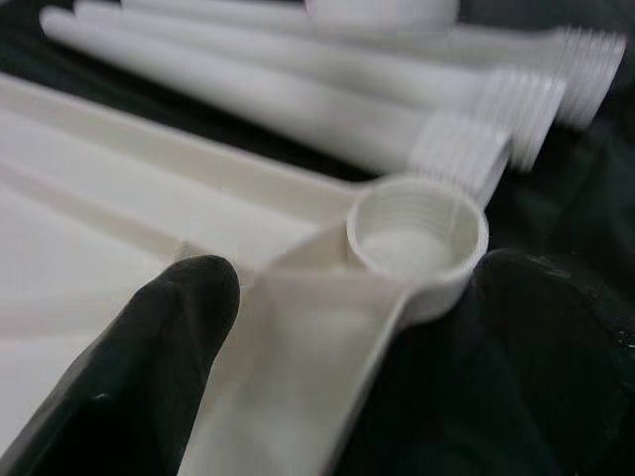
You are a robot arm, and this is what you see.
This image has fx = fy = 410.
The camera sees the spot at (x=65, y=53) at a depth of 12.7 inches.
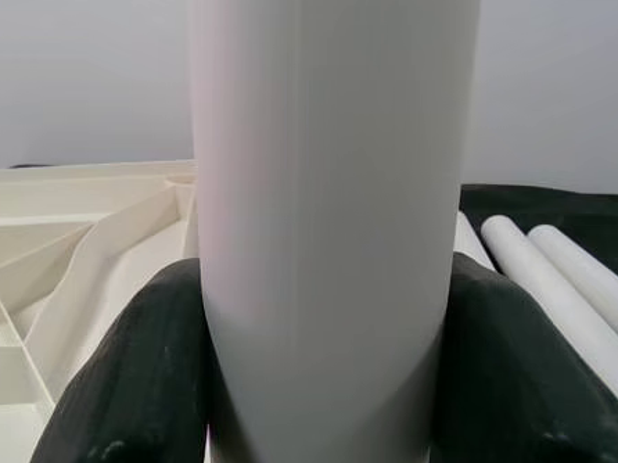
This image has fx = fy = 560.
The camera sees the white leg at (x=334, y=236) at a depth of 2.5 inches.
